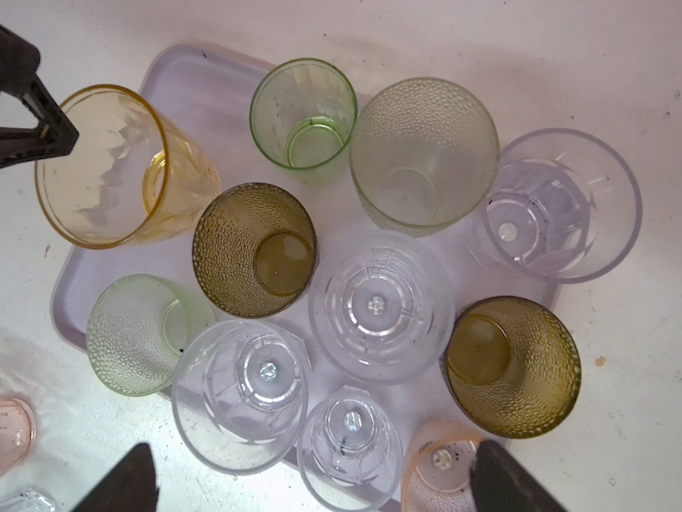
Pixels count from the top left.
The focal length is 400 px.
**Depth estimate for pixel <268, 418>, please. Give it in cm. Answer in JSON.**
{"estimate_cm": 25.1}

**Estimate the camera's range to pixel <515, 469>. Give it in cm. Answer in JSON.**
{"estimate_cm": 8.8}

**How far is pixel <429, 377> from me, looking through this camera? Give it in cm. Answer in JSON.**
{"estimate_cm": 31.8}

**Need to know the nearer one: pixel <233, 235> or pixel <146, 414>. Answer in JSON.**
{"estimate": "pixel <233, 235>"}

**Depth of pixel <543, 318> from the viewer? Give it in cm. Answer in JSON.**
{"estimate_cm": 24.7}

**Distance of pixel <88, 442> from the lens? Give it in cm. Answer in JSON.**
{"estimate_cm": 33.4}

